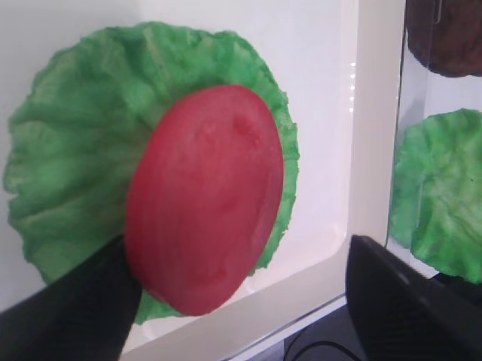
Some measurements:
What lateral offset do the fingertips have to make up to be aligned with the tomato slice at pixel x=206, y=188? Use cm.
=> left by 1.2 cm
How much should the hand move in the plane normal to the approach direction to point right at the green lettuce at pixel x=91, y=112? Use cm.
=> left by 5.1 cm; up by 4.1 cm
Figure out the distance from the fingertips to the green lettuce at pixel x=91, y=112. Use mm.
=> 68 mm
